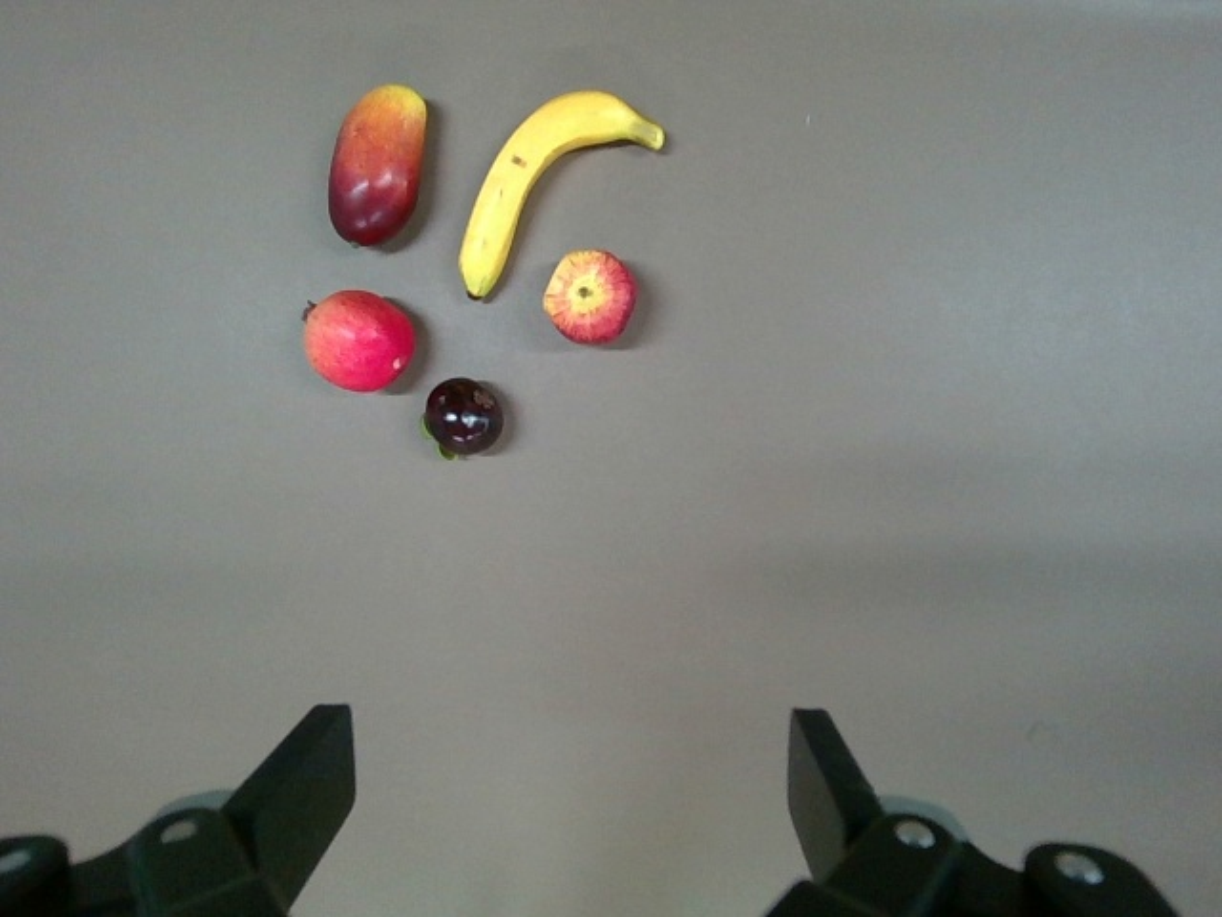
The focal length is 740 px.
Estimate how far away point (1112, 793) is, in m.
0.614
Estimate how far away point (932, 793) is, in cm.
62.4
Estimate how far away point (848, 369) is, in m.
0.585
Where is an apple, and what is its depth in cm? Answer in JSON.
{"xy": [592, 287], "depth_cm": 53.0}
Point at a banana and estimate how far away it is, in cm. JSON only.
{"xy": [569, 123], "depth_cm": 54.5}
